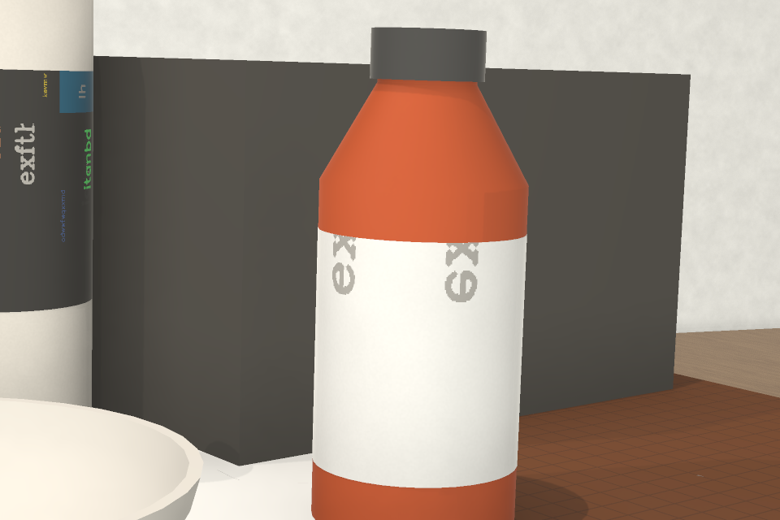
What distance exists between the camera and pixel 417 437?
1.209 feet

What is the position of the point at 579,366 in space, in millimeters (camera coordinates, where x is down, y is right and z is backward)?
(38, 68, -532)

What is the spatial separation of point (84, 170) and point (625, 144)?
0.632ft

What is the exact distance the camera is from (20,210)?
0.457 metres

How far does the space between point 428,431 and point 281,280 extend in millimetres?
92

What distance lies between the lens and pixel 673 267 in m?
0.559

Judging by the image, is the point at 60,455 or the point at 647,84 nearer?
the point at 60,455

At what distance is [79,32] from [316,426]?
6.31 inches

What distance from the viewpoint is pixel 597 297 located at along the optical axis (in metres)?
0.534

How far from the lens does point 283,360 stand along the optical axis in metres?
0.446

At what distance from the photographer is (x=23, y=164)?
0.456 meters

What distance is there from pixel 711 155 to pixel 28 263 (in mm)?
4402

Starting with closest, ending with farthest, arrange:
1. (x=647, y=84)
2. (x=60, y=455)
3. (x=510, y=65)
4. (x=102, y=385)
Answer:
(x=60, y=455) → (x=102, y=385) → (x=647, y=84) → (x=510, y=65)

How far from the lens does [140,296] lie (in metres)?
0.479

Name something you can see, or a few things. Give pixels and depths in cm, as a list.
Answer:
- bottle (419, 294): 36.4 cm

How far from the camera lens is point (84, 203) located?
47.7cm

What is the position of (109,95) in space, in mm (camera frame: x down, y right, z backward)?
(-54, -93, -487)
